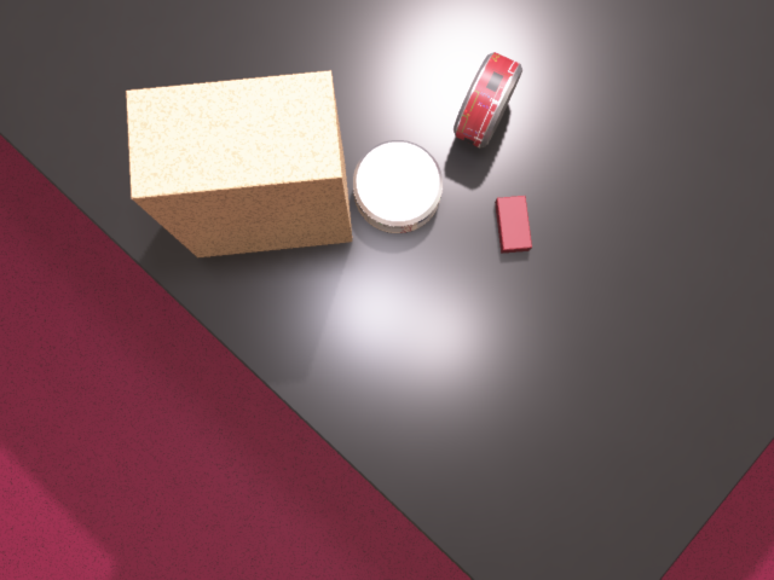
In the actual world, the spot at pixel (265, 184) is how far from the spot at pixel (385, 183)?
18.7 cm.
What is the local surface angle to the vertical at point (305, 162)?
90°.
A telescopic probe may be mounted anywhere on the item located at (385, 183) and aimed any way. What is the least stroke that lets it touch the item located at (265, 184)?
0.6 cm.
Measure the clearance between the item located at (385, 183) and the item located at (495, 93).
2.9 cm.
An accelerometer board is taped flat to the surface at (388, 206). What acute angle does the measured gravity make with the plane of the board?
90°.
